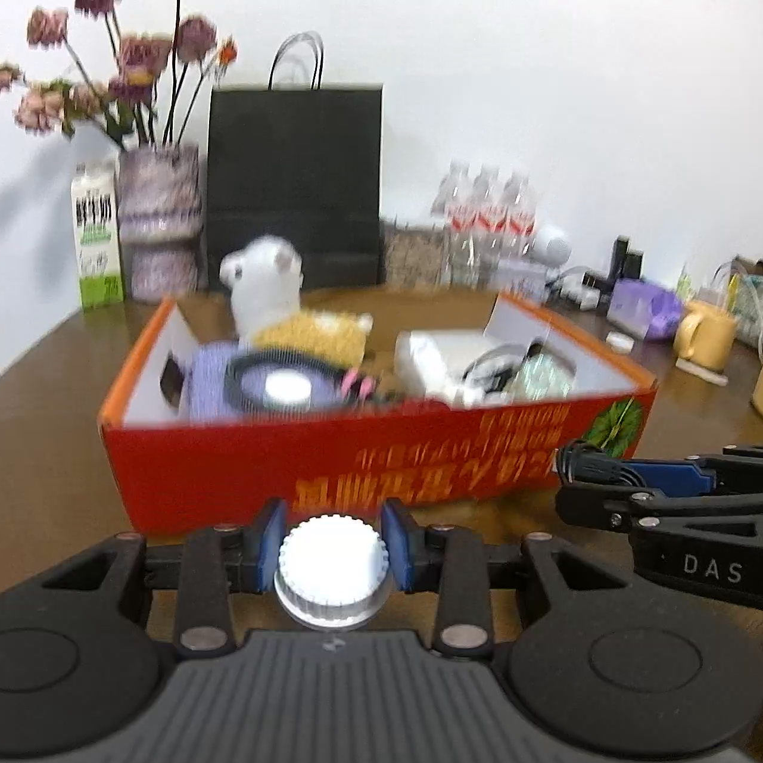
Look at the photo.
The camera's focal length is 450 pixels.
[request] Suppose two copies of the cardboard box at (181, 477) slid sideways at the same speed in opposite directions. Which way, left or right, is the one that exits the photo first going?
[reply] left
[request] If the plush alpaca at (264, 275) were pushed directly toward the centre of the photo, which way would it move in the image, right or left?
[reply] right
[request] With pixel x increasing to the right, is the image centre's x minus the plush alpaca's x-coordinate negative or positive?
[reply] positive
